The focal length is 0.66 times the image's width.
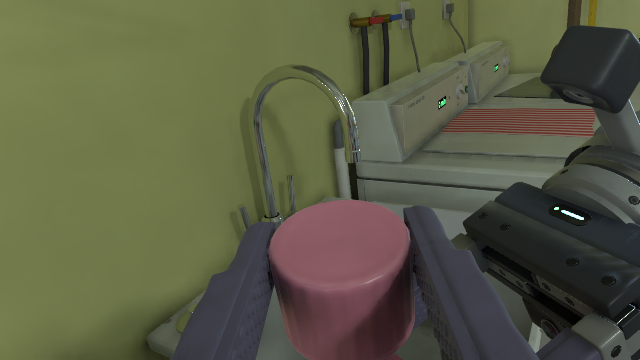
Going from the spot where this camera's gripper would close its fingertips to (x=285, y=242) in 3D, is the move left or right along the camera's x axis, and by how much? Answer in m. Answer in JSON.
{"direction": "left", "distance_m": 0.020}

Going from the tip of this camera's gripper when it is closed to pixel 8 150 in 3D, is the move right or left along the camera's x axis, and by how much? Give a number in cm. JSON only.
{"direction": "left", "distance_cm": 36.3}

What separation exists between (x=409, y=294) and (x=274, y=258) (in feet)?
0.15

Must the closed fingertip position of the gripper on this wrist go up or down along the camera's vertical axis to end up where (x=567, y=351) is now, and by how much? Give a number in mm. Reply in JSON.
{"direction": "down", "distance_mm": 40}

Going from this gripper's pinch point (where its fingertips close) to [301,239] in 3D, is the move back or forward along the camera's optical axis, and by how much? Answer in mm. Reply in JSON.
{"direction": "back", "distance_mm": 20}

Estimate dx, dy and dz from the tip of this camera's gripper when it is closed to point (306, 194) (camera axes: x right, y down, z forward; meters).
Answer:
(-0.040, 0.014, 0.852)

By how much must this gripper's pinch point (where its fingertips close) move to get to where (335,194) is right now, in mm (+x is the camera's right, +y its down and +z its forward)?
(33, 18, 971)

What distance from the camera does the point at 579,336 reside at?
154 millimetres

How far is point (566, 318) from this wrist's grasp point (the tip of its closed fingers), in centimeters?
10.8

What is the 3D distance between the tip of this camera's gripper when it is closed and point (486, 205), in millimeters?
96

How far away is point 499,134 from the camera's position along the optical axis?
3.808 feet

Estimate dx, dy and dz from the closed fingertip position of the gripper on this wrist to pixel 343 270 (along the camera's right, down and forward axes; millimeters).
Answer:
(-1, 7, -36)

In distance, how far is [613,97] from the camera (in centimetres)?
15.2

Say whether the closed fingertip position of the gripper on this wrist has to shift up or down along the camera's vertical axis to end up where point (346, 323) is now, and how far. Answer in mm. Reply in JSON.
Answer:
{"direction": "down", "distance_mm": 23}

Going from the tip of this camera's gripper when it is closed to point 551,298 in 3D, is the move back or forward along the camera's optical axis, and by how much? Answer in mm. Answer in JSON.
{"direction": "forward", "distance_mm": 30}

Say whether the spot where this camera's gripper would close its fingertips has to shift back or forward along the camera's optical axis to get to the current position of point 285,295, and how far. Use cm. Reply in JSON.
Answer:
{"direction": "back", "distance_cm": 2.9}

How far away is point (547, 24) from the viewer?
196.8 centimetres

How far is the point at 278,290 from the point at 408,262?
0.04 m

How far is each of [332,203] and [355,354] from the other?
5.4cm

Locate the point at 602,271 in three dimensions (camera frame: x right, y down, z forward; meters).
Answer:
(0.106, 0.034, 0.160)
